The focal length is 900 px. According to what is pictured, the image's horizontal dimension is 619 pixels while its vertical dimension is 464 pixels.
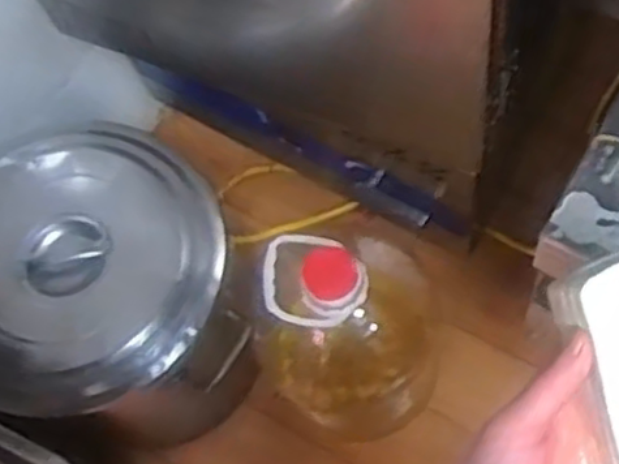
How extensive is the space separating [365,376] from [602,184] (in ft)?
1.922

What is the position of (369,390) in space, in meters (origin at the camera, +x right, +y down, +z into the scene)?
(0.089, 0.233, 1.312)

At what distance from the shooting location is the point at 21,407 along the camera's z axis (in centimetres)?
129.1

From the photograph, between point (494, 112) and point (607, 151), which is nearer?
point (607, 151)

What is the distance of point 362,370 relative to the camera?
4.238 feet

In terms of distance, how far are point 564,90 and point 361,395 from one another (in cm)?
75.5

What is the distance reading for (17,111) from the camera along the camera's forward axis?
149.0 centimetres

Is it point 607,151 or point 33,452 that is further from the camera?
point 607,151

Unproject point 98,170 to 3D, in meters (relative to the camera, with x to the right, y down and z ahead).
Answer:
(-0.313, -0.092, 1.402)

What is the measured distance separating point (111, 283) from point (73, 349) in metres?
0.108

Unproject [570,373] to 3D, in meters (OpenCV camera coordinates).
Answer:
(0.127, 0.069, 0.424)

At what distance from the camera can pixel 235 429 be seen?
5.247 feet

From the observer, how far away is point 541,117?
1.701 m

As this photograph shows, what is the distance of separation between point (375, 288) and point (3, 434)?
74.2 centimetres

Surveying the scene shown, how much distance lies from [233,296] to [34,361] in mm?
372

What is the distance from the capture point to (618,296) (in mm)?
423

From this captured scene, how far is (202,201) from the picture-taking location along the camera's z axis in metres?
1.305

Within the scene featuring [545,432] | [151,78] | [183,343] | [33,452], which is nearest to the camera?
[545,432]

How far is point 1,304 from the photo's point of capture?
4.337 ft

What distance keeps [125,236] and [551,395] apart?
38.91 inches

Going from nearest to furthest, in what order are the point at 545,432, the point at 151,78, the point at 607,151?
the point at 545,432 < the point at 607,151 < the point at 151,78

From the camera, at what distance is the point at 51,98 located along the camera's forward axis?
61.32 inches

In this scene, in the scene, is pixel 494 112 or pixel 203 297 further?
pixel 203 297
